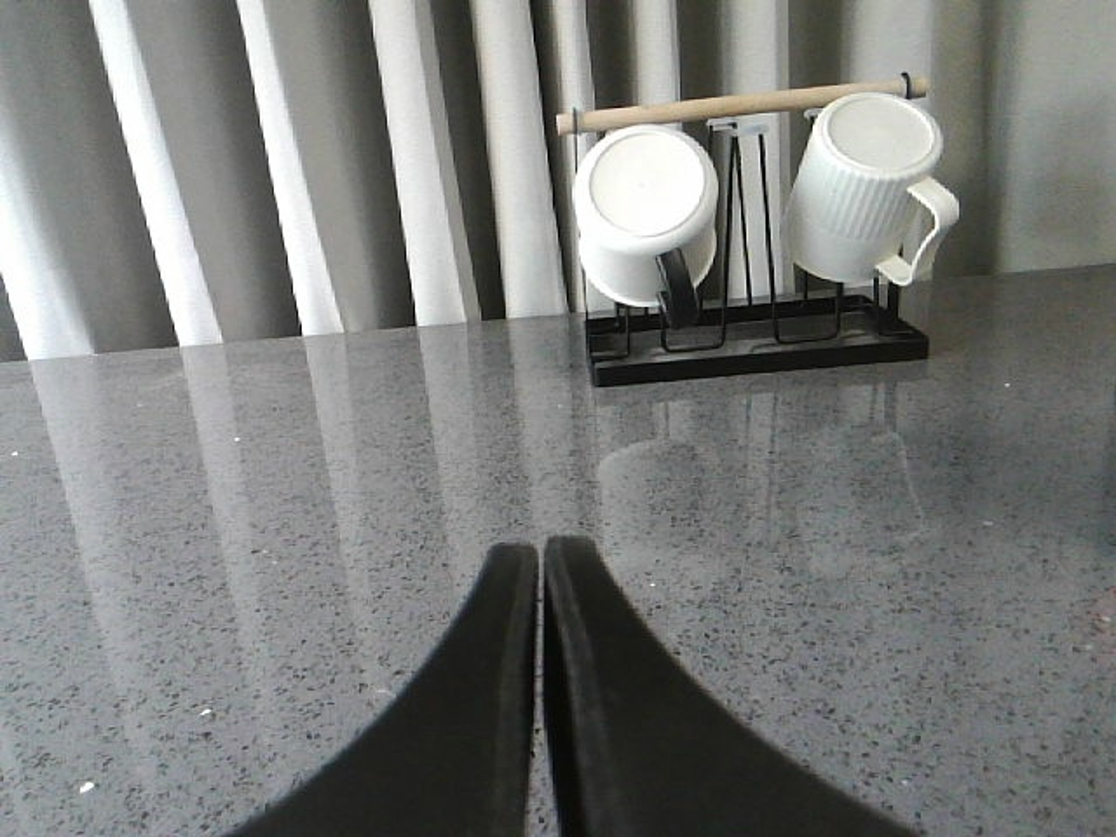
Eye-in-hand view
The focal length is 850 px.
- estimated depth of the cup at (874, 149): 20.5 inches
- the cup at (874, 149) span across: 3.9 inches
